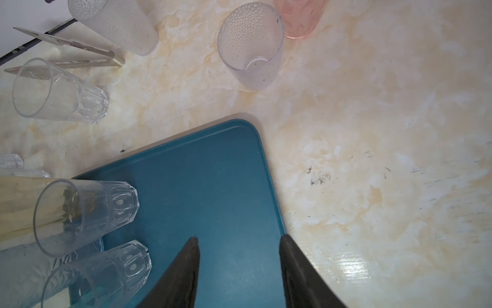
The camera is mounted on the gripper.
[request] how far is the hand from the teal-blue tray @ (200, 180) at the finger tips
[reply] Roughly 18.3 cm.
[request] Sideways move to line up with the frosted tumbler @ (84, 210), please.
[reply] Left: 18.9 cm.
[request] tcp to the frosted tumbler @ (84, 210) along the approach axis, how far
[reply] Roughly 9.1 cm.
